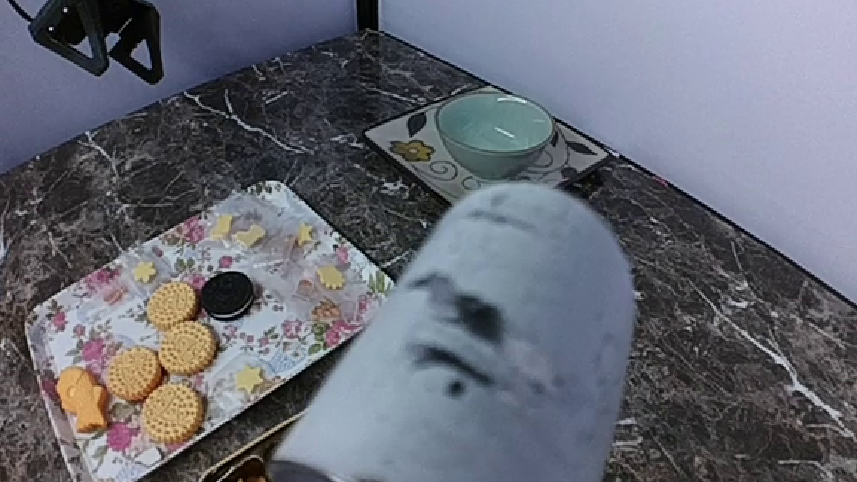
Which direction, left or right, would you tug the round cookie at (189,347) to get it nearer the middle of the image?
right
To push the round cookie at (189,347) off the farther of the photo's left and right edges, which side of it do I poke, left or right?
left
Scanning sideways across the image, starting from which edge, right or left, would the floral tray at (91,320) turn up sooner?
left
